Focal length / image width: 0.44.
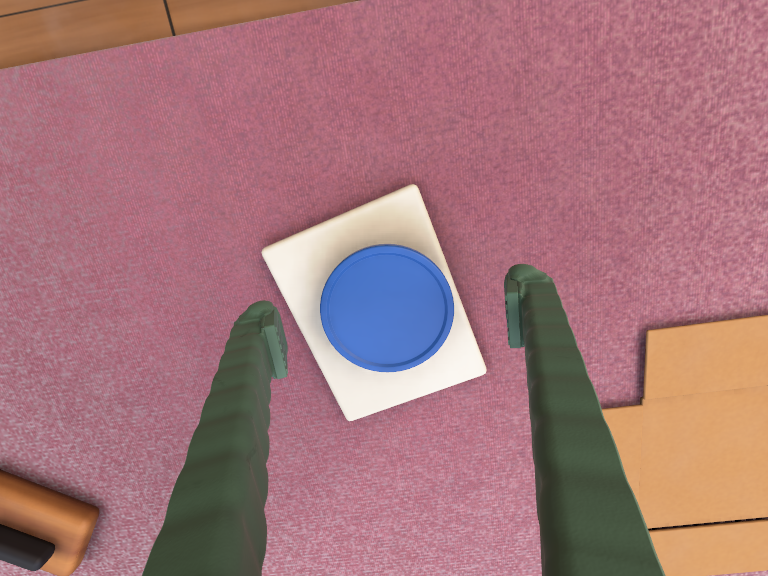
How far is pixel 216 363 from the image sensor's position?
1.109 feet

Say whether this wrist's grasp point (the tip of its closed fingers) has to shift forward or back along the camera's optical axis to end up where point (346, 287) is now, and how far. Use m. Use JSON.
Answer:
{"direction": "forward", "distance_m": 0.031}

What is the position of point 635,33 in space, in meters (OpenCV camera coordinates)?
(0.181, -0.184, 0.259)

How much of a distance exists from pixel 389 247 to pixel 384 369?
9.6 cm

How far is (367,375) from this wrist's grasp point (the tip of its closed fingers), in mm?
113

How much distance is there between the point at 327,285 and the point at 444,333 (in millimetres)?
95

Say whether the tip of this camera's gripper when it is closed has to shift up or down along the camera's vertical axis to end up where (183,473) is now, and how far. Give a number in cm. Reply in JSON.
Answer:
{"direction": "down", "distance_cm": 3.3}

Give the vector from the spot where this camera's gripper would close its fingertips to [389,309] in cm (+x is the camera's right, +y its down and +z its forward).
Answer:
(-0.1, 0.1, 3.5)

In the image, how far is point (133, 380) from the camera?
0.34m

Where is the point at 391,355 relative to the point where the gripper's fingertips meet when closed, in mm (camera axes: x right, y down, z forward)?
(0, 37, 45)

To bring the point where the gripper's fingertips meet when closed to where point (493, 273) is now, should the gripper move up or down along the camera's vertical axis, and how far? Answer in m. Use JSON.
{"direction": "up", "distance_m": 0.028}

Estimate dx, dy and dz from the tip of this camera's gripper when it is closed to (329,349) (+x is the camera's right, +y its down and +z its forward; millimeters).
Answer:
(-54, 39, 84)

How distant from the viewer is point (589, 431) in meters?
0.09

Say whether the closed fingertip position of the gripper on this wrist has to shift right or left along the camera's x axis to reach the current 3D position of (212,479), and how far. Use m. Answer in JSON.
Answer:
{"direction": "left", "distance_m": 0.049}

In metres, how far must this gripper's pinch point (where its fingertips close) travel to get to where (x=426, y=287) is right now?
0.04

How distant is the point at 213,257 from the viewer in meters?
0.31

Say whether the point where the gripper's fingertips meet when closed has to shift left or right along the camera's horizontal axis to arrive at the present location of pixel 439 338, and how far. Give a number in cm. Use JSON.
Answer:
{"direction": "right", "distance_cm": 3.7}

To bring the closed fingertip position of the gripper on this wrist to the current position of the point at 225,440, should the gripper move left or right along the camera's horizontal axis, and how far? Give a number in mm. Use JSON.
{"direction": "left", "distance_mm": 52}

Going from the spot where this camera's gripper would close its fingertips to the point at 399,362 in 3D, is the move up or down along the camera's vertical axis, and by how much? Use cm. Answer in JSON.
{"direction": "down", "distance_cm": 4.3}

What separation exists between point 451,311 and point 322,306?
9.6 centimetres
